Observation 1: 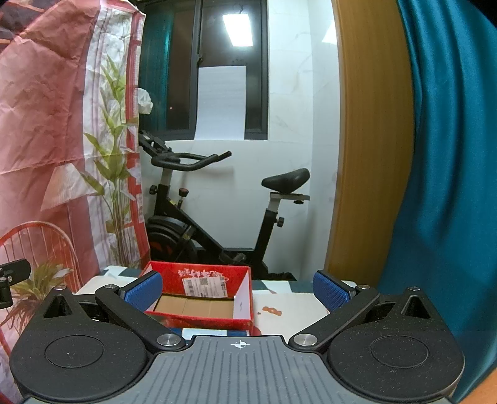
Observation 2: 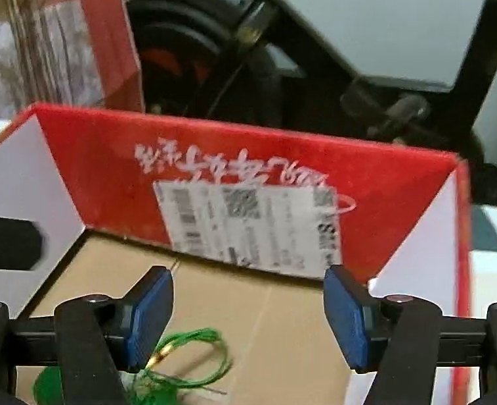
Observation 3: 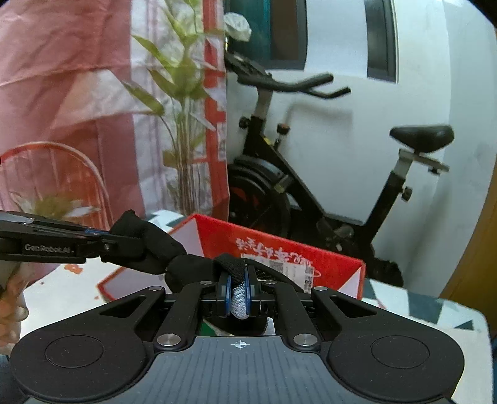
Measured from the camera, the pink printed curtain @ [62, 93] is thirty-five centimetres away.
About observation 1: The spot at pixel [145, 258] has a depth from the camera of one hundred sixteen centimetres.
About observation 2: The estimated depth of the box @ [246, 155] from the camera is thirty-one centimetres.
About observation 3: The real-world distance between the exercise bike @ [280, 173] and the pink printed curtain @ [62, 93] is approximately eighty-one centimetres.
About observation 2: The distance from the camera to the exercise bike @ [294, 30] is eighty-four centimetres.
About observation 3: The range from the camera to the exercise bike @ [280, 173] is ninety-three centimetres.
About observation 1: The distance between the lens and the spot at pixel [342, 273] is eighty-nine centimetres.
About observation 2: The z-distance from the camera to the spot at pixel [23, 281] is thirty-four centimetres.
